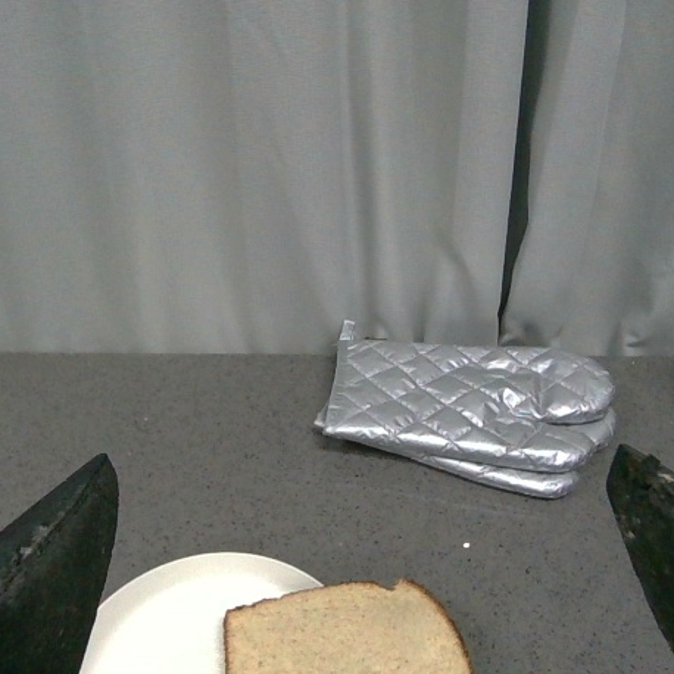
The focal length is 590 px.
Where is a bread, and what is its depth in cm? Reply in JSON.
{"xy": [358, 643], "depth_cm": 33.1}
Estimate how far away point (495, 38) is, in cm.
46.7
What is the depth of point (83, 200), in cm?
54.8
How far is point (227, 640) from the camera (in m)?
0.346
